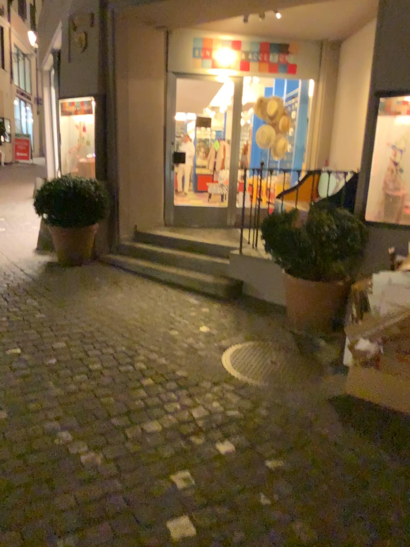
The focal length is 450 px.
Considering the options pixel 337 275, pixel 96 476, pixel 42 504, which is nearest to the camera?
pixel 42 504

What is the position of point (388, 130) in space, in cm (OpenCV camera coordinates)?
(144, -107, 352)

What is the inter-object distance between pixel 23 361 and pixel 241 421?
57.2 inches

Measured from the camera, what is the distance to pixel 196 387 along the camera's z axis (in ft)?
9.07

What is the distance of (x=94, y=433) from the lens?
2.22 m

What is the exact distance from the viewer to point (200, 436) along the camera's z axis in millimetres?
2271

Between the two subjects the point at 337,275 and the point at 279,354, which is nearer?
the point at 279,354

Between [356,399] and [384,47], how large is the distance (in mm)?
2535

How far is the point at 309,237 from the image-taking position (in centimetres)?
371

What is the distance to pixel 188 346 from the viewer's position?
132 inches

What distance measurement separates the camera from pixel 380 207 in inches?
143

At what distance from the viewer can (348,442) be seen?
232 cm

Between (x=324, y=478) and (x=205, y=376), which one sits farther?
(x=205, y=376)

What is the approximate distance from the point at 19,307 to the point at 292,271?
228cm

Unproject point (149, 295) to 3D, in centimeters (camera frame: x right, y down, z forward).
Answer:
(-53, 27, 439)

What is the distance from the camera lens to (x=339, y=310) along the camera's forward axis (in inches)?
146

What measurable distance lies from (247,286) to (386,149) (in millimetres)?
1789

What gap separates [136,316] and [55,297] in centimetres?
78

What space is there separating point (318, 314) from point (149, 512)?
2266 mm

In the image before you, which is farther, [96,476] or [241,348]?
[241,348]

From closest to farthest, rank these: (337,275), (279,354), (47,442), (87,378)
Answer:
(47,442) → (87,378) → (279,354) → (337,275)

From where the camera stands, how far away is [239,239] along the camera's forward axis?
472 cm

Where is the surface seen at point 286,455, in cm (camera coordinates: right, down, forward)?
(40, 91, 219)
